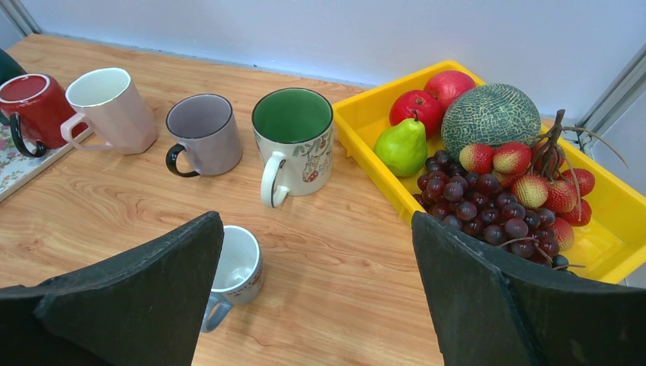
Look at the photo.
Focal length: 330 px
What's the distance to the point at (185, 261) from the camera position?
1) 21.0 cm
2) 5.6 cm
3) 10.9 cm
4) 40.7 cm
3) 10.9 cm
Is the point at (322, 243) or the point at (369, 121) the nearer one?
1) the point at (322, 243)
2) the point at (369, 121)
1) the point at (322, 243)
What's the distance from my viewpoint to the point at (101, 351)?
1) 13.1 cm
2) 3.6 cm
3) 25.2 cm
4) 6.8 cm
4) 6.8 cm
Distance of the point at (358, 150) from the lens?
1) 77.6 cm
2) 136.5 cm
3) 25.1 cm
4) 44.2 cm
4) 44.2 cm
